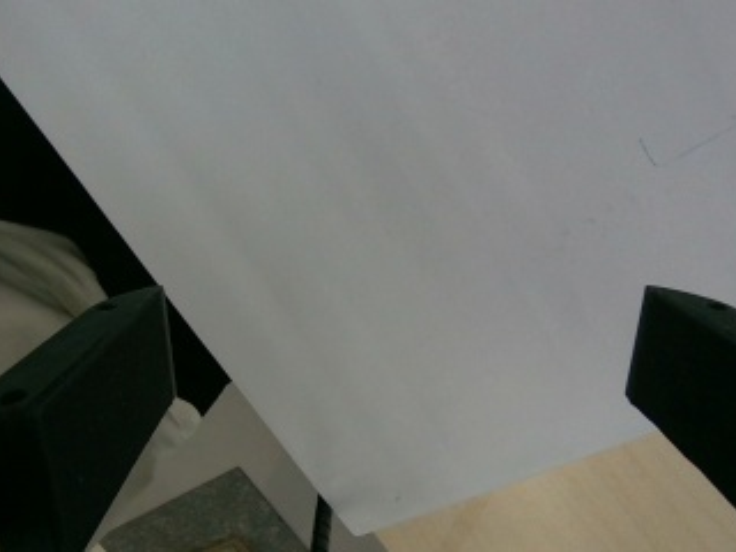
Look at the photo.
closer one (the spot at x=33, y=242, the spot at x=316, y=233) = the spot at x=316, y=233
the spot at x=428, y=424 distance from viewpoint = 32.5 centimetres
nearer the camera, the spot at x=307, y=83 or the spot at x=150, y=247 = the spot at x=307, y=83
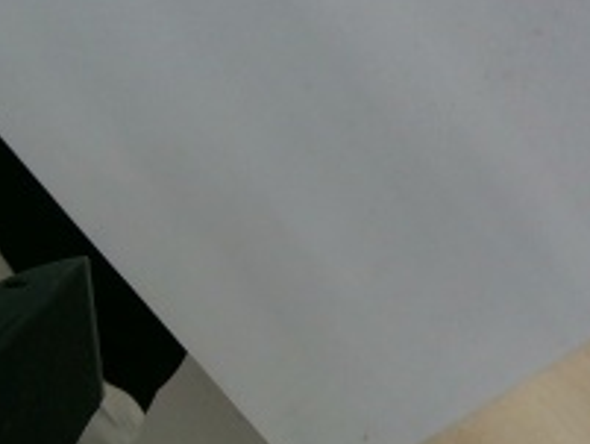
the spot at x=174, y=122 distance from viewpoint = 33.3 centimetres
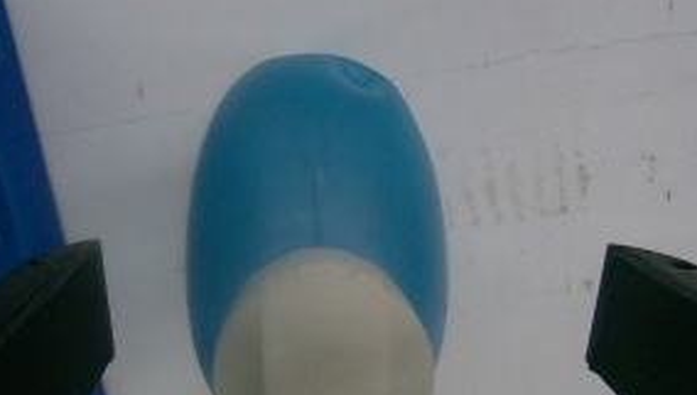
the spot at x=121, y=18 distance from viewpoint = 24.4 centimetres
